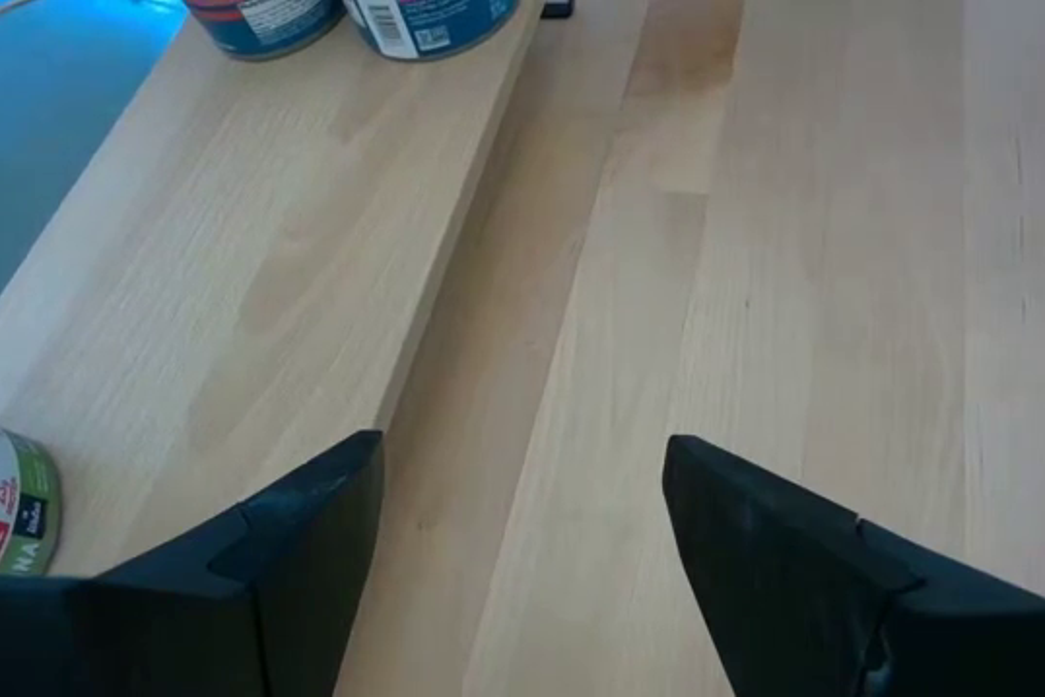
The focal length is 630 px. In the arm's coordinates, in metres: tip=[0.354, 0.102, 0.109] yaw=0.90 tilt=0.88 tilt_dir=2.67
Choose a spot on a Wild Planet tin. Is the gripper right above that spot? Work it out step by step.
Wild Planet tin: pixel (416, 28)
Going straight down, the gripper lands at: (580, 574)
Offset right in the picture ≈ -0.042 m
Offset up in the picture ≈ 0.201 m
Picture right, in the arm's axes = (cos(yaw), sin(yaw)) = (cos(0.90), sin(0.90)) = (0.622, 0.783)
Picture up, in the arm's axes = (-sin(yaw), cos(yaw)) = (-0.783, 0.622)
Move = offset right × picture right + offset up × picture up = -0.042 × (0.622, 0.783) + 0.201 × (-0.783, 0.622) = (-0.184, 0.092) m
Target = tip + move = (0.354, 0.102) + (-0.184, 0.092) = (0.170, 0.194) m
Distance to move = √((-0.184)² + 0.092²) = 0.206 m
Lined up (within 0.02 m)? 0.206 ≥ 0.02, so no
